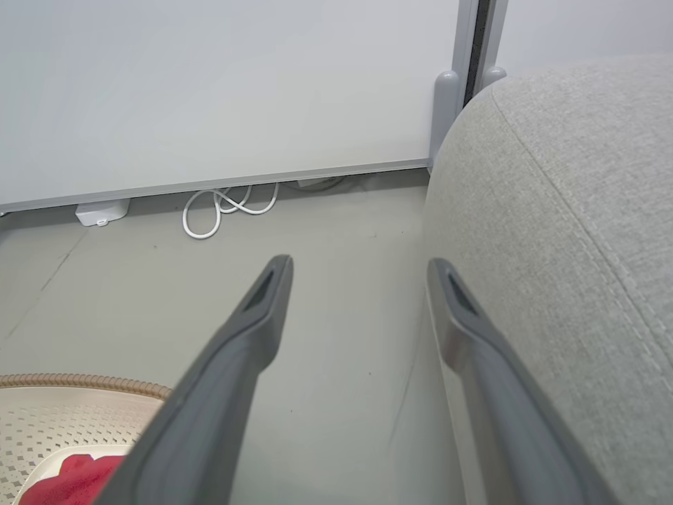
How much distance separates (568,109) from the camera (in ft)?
0.688

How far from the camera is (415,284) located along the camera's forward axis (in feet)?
1.832

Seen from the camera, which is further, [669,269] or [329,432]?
[329,432]

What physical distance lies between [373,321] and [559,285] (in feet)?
1.248

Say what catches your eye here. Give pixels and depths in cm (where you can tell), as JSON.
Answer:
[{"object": "coiled white cable", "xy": [226, 206]}, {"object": "seat", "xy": [618, 211], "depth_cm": 14.8}, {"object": "white wheeled partition panel", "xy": [198, 92], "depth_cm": 56.4}]

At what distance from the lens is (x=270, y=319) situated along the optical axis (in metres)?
0.084

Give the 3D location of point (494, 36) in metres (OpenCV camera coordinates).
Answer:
(0.247, -0.341, 0.508)

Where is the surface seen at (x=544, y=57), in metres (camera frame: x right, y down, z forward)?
(0.343, -0.324, 0.528)

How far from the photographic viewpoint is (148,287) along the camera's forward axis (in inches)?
24.33

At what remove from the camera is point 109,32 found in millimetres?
498

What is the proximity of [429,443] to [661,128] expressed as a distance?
15.00 inches

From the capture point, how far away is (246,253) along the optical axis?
25.57 inches

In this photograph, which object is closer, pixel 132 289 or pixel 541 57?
pixel 541 57

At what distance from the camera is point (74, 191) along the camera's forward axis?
69.5cm

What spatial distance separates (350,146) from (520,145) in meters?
0.458

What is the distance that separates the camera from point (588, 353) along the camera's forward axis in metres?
0.131

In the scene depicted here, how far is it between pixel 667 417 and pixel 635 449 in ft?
0.051
